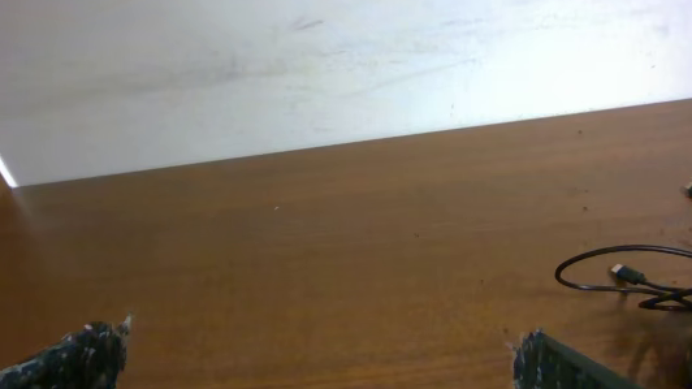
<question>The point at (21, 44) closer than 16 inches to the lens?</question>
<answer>Nope.</answer>
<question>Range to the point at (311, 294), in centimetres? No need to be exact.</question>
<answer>36 centimetres or so.</answer>
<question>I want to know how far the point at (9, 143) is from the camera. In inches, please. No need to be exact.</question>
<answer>About 25 inches.</answer>
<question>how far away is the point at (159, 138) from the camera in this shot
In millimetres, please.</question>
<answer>It's about 628 millimetres away.</answer>
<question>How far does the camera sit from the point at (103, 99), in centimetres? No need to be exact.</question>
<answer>Close to 60 centimetres.</answer>
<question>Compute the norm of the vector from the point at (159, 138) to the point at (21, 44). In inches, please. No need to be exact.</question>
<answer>roughly 8 inches</answer>
